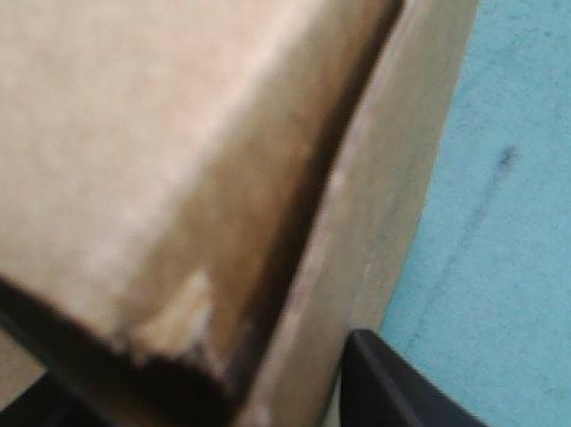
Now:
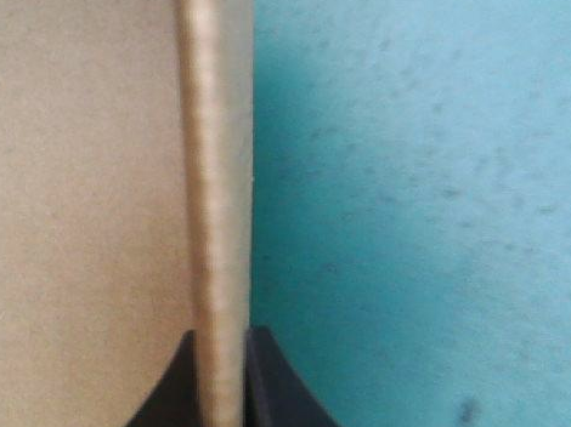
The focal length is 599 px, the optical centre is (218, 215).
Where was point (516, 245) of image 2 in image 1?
[551, 33]
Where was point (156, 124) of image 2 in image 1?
out of view
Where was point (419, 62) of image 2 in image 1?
out of view
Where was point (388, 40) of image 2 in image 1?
out of view
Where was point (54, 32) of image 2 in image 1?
out of view
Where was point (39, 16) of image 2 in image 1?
out of view
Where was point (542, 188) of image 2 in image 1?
out of view
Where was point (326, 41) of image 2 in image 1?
out of view
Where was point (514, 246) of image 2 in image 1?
[549, 34]
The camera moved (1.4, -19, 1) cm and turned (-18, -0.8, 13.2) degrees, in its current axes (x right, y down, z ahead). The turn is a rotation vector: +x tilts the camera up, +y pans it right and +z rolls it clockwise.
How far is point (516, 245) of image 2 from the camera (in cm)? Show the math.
Same point in image 1: (551, 33)
Lens distortion: small
Without the rotation = (551, 33) rotated by (18, 0.8, -13.2) degrees = (543, -299)
Parallax in y = -299 - 245 = -544 px
Pixels from centre = -299 - 215 = -514 px
Depth = (focal length * move down - pixels from centre * move ahead) / parallax = (599 * (-19) - (-514) * 1) / (-544) = (-11381 - (-514)) / (-544) = -10867 / (-544) = 20.0 cm
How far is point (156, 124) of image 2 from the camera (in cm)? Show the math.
Same point in image 1: out of view, so can't triangulate
Depth by eye ~ 16.3 cm
